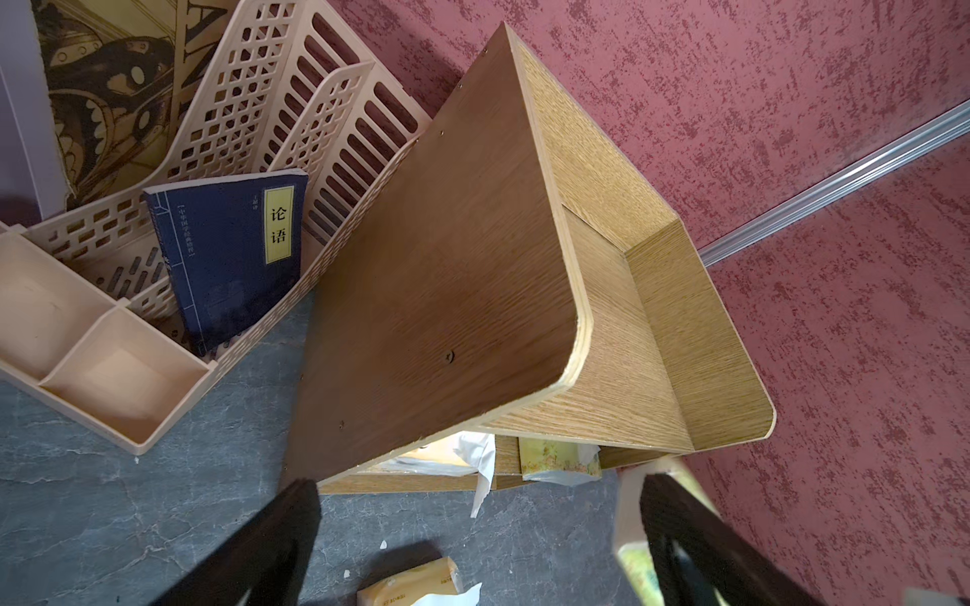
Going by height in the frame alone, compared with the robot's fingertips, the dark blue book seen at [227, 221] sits higher.
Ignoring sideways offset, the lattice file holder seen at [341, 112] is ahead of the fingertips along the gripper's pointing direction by 36.5 centimeters.
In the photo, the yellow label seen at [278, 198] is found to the left of the gripper.
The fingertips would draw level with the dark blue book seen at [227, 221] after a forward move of 25.7 centimeters.
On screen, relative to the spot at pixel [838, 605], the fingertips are higher.
